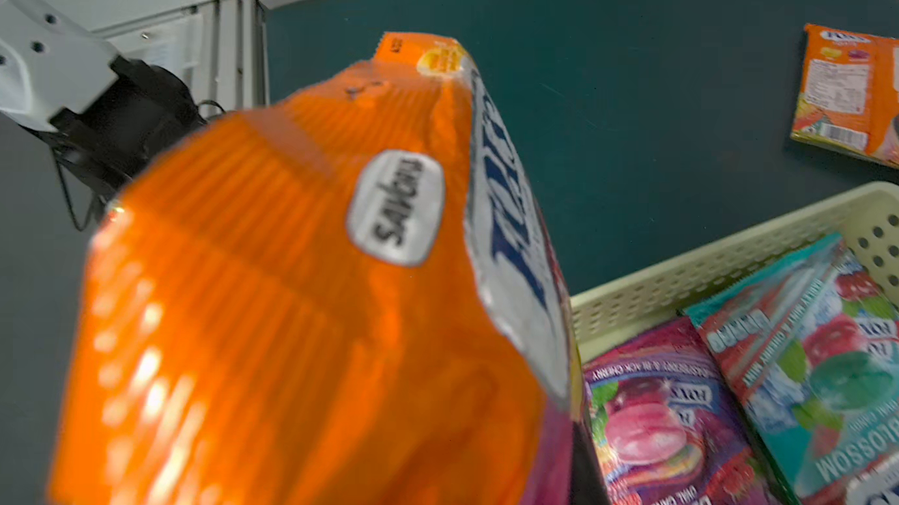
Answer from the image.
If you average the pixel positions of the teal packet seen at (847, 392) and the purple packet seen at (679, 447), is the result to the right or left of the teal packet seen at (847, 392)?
Left.
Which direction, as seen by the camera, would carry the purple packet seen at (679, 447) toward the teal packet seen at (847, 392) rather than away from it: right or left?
Right.
